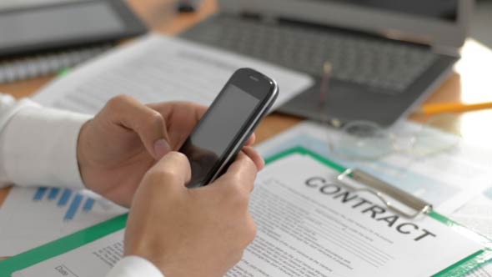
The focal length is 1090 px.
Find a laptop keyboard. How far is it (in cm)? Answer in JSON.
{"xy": [317, 51], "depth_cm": 111.4}
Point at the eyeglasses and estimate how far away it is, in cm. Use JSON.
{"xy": [386, 138], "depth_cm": 96.8}
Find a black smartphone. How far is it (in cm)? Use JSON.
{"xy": [228, 124], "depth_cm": 81.5}
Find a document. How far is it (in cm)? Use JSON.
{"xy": [161, 77], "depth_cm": 108.4}
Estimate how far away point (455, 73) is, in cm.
108.1
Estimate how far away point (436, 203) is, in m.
0.870
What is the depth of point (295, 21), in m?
1.179
